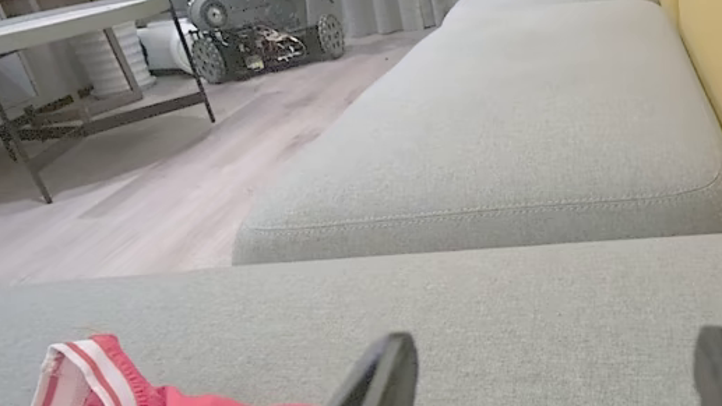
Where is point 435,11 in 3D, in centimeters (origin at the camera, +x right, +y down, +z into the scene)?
(41.1, -103.3, 392.0)

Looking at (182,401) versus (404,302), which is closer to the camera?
(182,401)

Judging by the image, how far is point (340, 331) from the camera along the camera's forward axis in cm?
44.2

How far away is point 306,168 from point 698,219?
45.3 centimetres

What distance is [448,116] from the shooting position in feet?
2.898

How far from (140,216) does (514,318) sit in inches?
68.47

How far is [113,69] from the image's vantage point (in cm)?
360.5

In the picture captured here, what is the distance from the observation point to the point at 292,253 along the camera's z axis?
0.766 metres

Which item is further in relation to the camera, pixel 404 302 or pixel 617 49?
pixel 617 49

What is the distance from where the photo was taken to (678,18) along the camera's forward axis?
4.573ft

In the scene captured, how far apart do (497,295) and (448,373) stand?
0.295 ft

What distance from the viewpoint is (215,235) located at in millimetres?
1755

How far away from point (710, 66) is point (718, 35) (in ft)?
0.252

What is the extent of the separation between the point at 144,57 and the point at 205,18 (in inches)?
19.59

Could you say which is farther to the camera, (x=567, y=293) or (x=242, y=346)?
(x=242, y=346)

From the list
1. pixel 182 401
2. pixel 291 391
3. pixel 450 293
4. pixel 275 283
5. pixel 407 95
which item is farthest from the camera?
pixel 407 95

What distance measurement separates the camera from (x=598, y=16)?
1325mm

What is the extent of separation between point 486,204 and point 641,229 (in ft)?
0.518

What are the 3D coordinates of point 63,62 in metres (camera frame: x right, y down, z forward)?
(-1.330, -0.629, 3.728)

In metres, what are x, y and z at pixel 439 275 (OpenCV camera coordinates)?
(0.054, 0.051, 0.492)

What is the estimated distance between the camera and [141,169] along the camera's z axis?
7.994 feet

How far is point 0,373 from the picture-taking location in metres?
0.518

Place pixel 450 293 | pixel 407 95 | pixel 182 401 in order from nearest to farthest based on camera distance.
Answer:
pixel 182 401 < pixel 450 293 < pixel 407 95
